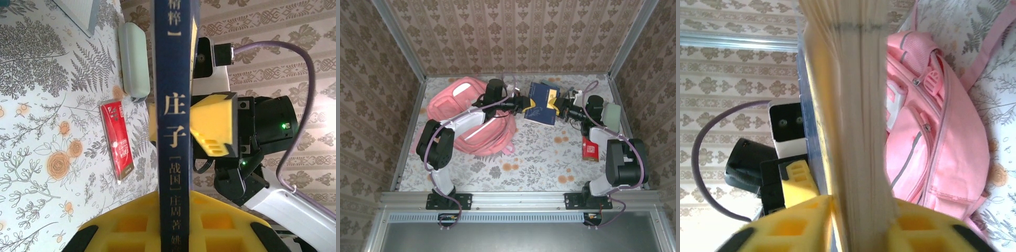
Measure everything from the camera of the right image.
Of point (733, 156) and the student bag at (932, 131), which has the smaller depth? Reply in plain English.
Point (733, 156) is the nearer one.
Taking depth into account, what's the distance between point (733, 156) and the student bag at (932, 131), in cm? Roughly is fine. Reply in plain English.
About 30 centimetres.
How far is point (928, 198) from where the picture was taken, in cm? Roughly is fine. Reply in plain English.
Estimated at 29 centimetres.
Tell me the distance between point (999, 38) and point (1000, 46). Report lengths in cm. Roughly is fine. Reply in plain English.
That's roughly 1 centimetre.
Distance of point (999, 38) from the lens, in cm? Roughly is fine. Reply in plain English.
The depth is 26 centimetres.
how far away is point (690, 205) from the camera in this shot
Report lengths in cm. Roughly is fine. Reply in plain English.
Point (690, 205) sits about 76 centimetres away.
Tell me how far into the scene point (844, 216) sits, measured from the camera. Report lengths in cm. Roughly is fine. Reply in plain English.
Somewhere near 7 centimetres.
